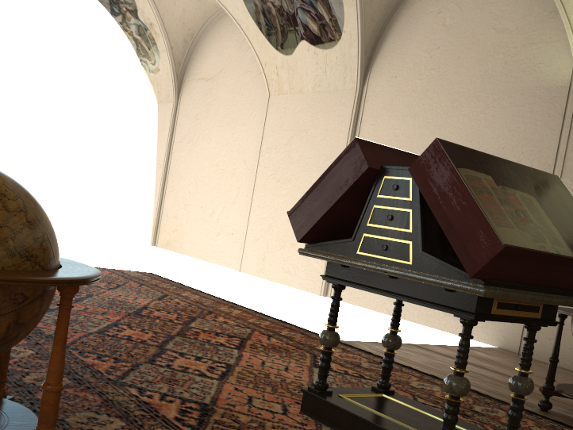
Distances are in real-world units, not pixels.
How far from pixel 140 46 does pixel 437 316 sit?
515 inches

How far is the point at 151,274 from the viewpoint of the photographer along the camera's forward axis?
41.1 feet

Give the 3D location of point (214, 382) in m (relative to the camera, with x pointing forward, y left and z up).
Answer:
(5.41, 0.56, -1.31)

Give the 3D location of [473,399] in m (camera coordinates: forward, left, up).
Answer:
(6.43, -1.74, -1.71)

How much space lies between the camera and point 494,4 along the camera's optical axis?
38.8 feet

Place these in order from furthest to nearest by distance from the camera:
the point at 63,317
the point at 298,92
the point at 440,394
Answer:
the point at 298,92
the point at 440,394
the point at 63,317

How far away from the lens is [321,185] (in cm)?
480

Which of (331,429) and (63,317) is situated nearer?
(63,317)

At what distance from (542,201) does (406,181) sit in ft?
2.73

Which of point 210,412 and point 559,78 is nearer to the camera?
point 210,412

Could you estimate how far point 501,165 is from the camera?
431cm

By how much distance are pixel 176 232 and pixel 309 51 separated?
22.6ft

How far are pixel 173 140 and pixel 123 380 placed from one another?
15.8 m

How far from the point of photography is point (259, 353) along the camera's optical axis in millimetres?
6891

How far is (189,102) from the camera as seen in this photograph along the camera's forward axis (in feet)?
65.3

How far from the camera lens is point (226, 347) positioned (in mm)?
6898

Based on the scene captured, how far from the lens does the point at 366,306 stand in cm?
1315

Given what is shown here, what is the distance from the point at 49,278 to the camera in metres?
2.74

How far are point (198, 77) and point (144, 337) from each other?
13.9m

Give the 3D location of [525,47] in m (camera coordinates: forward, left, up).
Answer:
(11.20, -3.74, 2.62)

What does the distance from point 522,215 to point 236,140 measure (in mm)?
14034

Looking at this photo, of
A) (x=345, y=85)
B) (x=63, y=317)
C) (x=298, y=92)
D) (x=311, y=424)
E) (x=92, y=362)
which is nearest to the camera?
(x=63, y=317)

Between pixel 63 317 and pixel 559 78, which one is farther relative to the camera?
pixel 559 78
